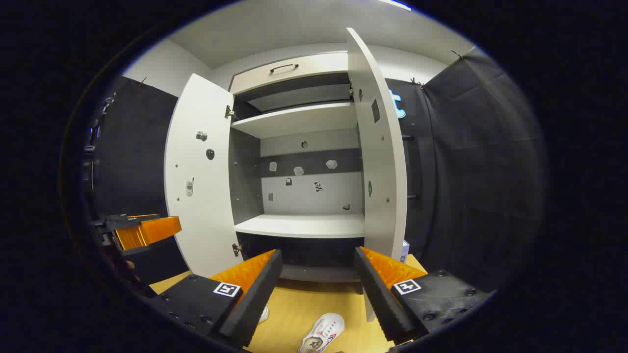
Camera distance of the spot at pixel [205, 242]?
Options: 3.6 inches | 1.8 inches | 13.6 inches | 7.0 inches
13.6 inches
Who's closer to the camera, the cabinet at [304, 225] or the spot at pixel [418, 160]?
Options: the spot at pixel [418, 160] | the cabinet at [304, 225]
the cabinet at [304, 225]
Give me the depth of the small box at [405, 250].
Options: 29.1 inches | 16.9 inches
16.9 inches
Does the spot at pixel [391, 207] lie farther from the camera than the spot at pixel [300, 287]?
Options: Yes | No
No
Compared with the spot at pixel [324, 74], is the spot at pixel [286, 280] closer to the camera?
Options: No | Yes
No
Kindly provide the distance between the cabinet at [304, 225] and the small box at [405, 250].
Options: 8.7 inches | 44.7 inches | 25.9 inches | 15.0 inches
15.0 inches
does the spot at pixel [195, 155] sit further than 30 inches away from the lens
Options: No | Yes
No
